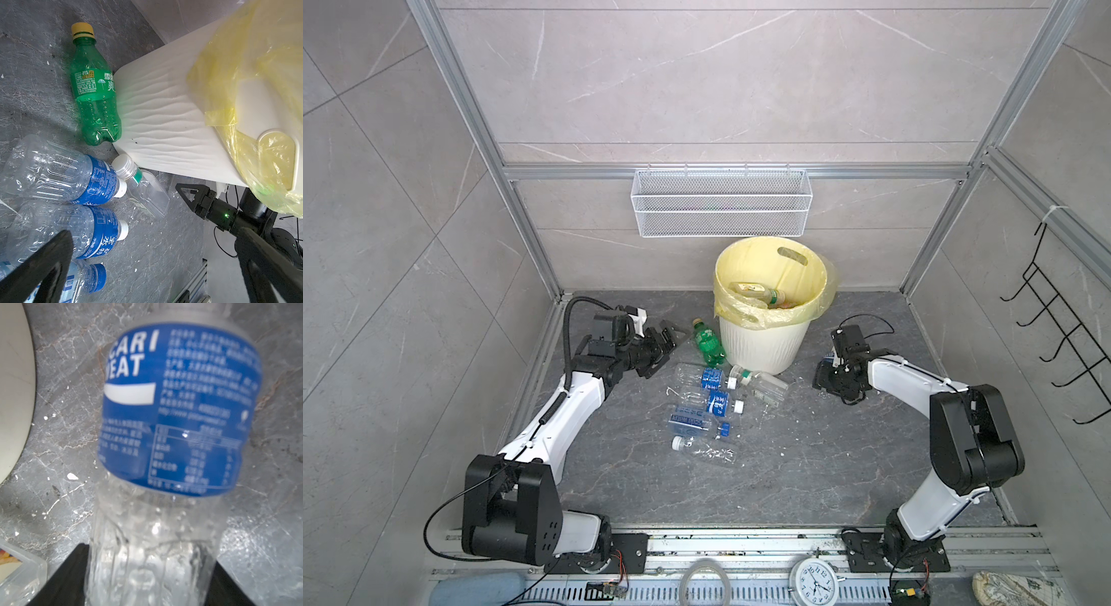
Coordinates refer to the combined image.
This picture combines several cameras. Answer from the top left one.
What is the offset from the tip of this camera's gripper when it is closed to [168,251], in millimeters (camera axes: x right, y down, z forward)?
(50, 230, 418)

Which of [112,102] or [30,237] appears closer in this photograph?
[30,237]

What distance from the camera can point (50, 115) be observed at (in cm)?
23.8

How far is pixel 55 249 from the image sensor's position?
0.276ft

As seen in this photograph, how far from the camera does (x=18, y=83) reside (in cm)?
20.8

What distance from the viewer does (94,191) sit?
0.748 feet

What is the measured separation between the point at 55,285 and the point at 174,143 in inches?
7.19

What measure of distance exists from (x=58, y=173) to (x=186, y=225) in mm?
534

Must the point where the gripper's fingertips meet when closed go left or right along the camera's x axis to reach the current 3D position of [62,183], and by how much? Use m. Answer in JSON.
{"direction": "left", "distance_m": 0.102}

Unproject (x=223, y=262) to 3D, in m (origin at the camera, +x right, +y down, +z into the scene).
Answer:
(0.320, 0.452, 0.759)

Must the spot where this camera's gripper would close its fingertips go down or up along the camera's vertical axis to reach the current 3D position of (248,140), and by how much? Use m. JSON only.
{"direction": "up", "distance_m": 0.057}

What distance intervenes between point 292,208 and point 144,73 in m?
0.241

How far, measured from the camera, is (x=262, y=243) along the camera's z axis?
0.256 feet

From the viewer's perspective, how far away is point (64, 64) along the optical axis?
25.1 centimetres

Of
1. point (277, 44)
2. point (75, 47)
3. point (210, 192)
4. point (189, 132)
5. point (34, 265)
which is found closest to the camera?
point (34, 265)

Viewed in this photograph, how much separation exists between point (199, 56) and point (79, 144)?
21.2 cm

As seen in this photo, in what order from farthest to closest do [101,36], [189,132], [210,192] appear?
[210,192] → [101,36] → [189,132]

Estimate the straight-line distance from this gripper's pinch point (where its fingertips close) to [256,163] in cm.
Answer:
13.9

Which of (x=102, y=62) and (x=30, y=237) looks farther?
(x=102, y=62)

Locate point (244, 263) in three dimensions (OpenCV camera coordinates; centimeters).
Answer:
(4.9, 5.4, 8.9)

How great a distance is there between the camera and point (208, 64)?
0.595 feet

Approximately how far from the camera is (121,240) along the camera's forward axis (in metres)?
0.358

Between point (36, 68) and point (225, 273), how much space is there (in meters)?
0.926

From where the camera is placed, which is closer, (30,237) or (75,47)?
(30,237)

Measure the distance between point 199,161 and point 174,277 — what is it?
0.475 meters

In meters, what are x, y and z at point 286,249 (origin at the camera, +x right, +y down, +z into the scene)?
(0.256, 0.174, 0.324)

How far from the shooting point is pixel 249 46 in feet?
0.506
